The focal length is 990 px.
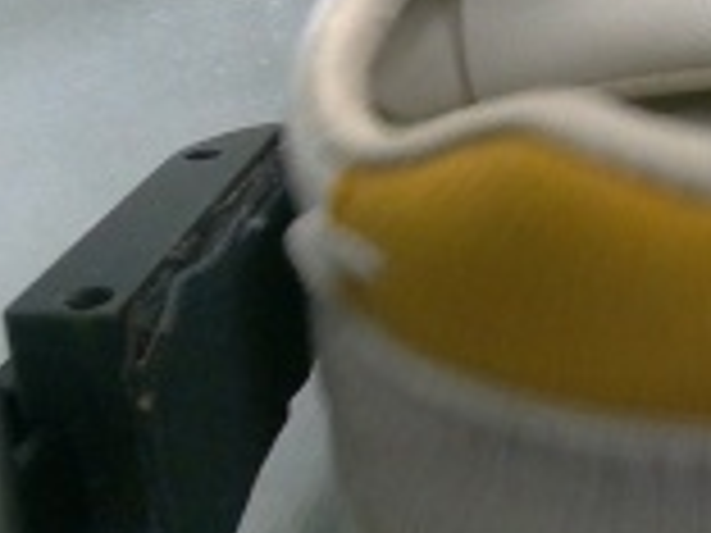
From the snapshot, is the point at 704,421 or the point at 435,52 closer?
the point at 704,421

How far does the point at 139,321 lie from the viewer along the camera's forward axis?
75 millimetres

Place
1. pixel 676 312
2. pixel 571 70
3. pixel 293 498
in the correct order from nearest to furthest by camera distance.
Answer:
pixel 676 312 < pixel 571 70 < pixel 293 498

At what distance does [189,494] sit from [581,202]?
3.8 cm

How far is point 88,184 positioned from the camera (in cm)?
15.5

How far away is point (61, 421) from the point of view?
0.078 m

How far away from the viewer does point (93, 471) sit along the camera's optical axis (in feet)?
0.256

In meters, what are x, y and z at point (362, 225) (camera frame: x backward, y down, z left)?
(-0.074, -0.003, -0.001)

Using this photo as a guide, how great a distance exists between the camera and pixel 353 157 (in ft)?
0.251

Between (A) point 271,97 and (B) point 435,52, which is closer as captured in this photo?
(B) point 435,52

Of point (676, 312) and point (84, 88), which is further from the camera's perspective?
point (84, 88)

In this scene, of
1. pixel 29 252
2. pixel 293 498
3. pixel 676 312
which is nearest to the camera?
pixel 676 312

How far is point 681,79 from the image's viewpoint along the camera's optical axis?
82 mm

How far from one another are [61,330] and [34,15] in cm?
11.3

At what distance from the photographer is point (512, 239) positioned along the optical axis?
6.7 cm

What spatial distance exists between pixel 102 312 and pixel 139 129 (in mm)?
91

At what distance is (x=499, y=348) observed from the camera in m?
0.069

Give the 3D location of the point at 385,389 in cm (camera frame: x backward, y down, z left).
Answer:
(-7.8, 0.9, -0.3)

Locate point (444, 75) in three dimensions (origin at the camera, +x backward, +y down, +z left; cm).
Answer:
(-8.7, -1.7, -0.8)

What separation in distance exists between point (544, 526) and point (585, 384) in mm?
14

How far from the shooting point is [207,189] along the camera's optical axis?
0.091 metres
